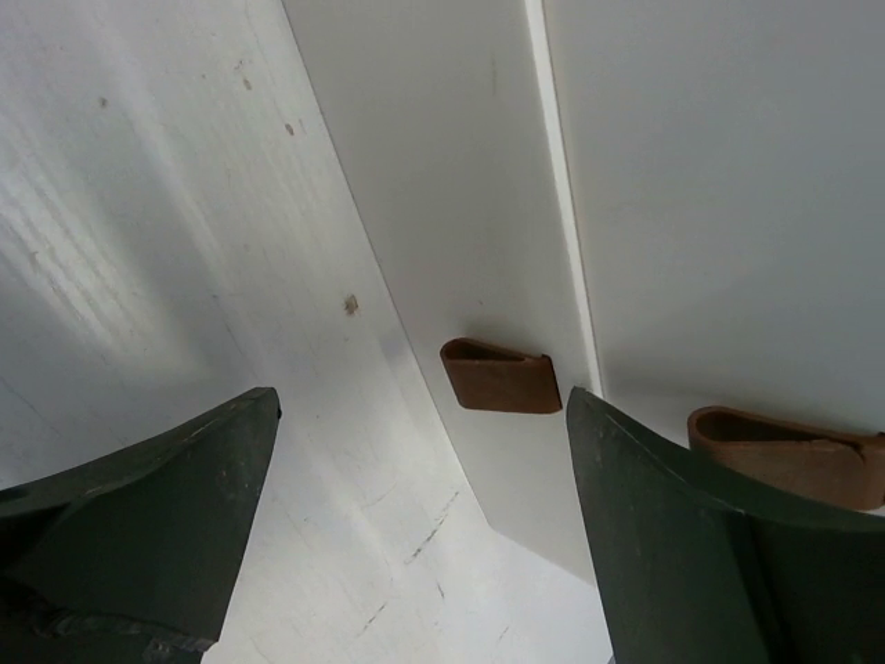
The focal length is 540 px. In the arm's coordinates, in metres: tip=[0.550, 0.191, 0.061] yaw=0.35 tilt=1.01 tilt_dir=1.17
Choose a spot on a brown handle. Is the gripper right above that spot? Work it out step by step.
Brown handle: at (501, 378)
Where the gripper would land: (343, 375)
Gap right in the image: about 0.019 m
Gap up in the image: about 0.005 m
Image right, in the arm's axes = (cos(yaw), sin(yaw)) = (cos(0.35), sin(0.35)) = (0.939, 0.343)
Image up, in the arm's axes = (-sin(yaw), cos(yaw)) = (-0.343, 0.939)
Move = gap right * image right + gap up * image up = 0.019 * (0.939, 0.343) + 0.005 * (-0.343, 0.939) = (0.016, 0.011) m
Goal = tip + move = (0.550, 0.191) + (0.016, 0.011) = (0.566, 0.202) m
Distance to move = sqrt(0.016^2 + 0.011^2) = 0.019 m
Lined up (within 0.02 m)? 0.019 < 0.02, so yes
